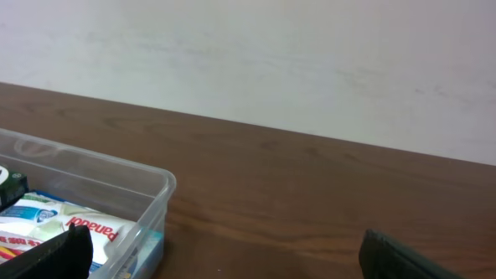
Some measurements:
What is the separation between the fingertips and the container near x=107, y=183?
about 0.233 m

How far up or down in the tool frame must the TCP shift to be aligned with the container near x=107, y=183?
0.083 m down

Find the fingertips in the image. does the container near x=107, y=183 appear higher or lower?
higher

